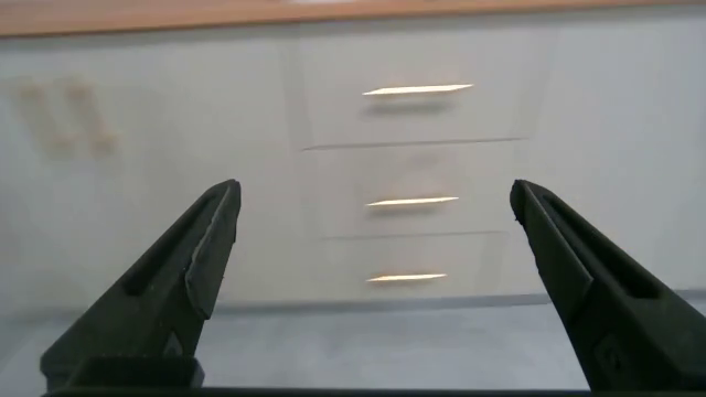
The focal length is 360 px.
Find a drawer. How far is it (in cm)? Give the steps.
Position in the image: (361, 56)
Endpoints: (304, 85), (543, 76)
Span in the image = sqrt((543 - 304)**2 + (85 - 76)**2) = 239 px
True span ~ 38.3 cm
Depth = focal length * true span / span in the image = 360 * 38.3 / 239 = 57.7 cm
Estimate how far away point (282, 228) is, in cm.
76.2
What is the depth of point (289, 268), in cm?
83.4
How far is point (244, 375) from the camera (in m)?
0.873
